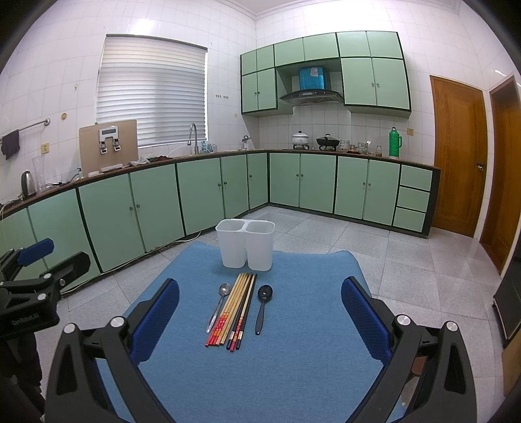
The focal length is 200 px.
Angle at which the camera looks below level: 18 deg
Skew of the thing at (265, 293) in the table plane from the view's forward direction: 16 deg
